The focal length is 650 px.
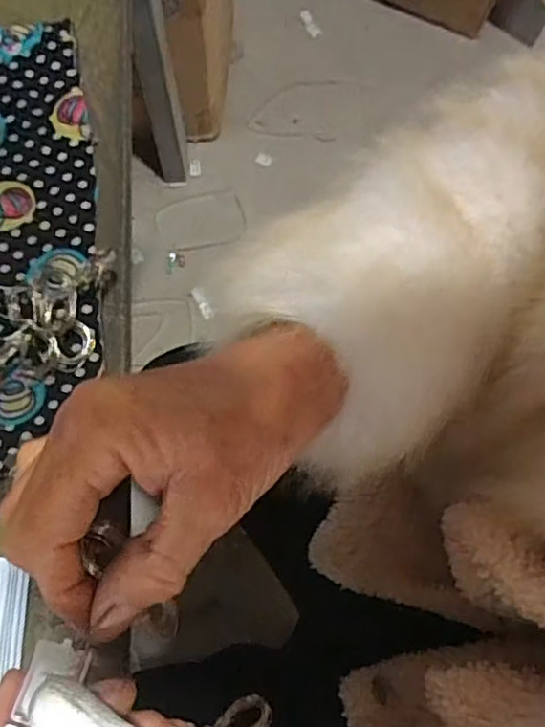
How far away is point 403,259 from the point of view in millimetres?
245

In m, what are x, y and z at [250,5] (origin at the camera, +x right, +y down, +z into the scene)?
(-0.049, -0.664, 1.322)

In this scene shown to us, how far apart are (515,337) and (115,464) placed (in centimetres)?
15.7

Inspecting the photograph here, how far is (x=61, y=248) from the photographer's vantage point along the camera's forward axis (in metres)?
0.335

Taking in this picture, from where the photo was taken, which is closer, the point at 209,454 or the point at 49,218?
the point at 209,454

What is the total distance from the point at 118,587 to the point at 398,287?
0.141m

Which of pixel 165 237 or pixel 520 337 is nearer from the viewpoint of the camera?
pixel 520 337

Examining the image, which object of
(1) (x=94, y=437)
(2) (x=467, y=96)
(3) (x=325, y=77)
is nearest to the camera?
(1) (x=94, y=437)

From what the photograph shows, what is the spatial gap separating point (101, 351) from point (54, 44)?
18.5 centimetres

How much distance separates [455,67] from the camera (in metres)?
1.326

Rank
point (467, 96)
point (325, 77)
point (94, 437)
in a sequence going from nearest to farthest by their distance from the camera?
1. point (94, 437)
2. point (467, 96)
3. point (325, 77)

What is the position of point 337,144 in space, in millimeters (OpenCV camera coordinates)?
(109, -377, 1221)

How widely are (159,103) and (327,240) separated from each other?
0.908 meters

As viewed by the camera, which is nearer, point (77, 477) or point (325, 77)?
point (77, 477)

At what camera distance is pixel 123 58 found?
384 mm

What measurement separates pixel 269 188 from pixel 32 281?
2.994 feet

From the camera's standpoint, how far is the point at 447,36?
1309mm

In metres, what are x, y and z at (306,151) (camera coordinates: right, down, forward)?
(0.054, -0.368, 1.223)

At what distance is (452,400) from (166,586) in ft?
0.422

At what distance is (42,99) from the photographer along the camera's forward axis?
368mm

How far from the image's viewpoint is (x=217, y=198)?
3.880 ft

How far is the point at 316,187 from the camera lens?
3.916 feet

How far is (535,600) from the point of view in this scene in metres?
0.215
